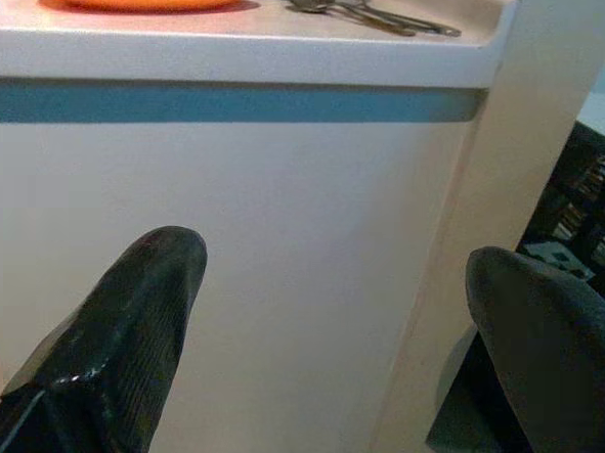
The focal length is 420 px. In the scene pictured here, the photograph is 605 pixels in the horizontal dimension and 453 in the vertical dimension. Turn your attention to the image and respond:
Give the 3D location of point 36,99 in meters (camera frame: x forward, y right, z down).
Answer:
(0.336, -0.218, -0.104)

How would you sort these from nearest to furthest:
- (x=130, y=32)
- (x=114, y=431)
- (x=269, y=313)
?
1. (x=114, y=431)
2. (x=130, y=32)
3. (x=269, y=313)

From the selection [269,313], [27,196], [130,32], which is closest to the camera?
[130,32]

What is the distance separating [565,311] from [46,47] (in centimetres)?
36.3

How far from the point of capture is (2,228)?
404 millimetres

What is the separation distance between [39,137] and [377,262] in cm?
35.8

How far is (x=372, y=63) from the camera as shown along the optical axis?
0.335 metres

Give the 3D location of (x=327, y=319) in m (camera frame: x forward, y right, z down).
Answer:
(0.532, 0.031, 0.120)

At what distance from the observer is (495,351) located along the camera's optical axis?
0.295ft

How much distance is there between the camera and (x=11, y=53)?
0.997ft

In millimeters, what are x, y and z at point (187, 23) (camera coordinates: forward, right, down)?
(340, -95, -168)

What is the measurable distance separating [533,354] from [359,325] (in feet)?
1.581

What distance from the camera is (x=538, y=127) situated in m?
0.383

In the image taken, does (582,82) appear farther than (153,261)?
Yes

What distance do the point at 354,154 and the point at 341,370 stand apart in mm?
350

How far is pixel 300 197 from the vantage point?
41.6 cm

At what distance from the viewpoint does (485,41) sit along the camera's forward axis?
334 mm

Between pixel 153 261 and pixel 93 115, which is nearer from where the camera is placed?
pixel 153 261

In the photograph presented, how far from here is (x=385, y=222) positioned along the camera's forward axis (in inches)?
17.57

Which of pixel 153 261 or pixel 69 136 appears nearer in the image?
pixel 153 261

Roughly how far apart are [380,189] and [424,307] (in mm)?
194

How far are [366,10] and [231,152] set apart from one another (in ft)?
0.644

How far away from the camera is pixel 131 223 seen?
41.4 cm
